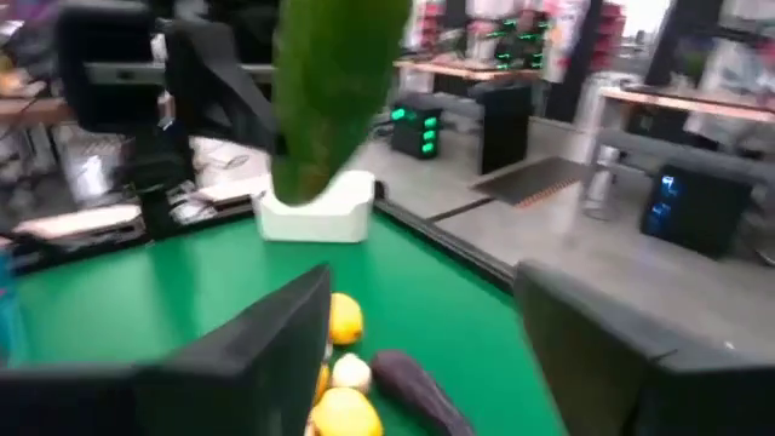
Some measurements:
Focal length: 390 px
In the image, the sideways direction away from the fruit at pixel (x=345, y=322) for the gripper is right.
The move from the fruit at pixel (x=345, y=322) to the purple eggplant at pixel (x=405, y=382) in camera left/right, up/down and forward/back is 6.9 cm to the right, 3.9 cm down and 8.0 cm back.
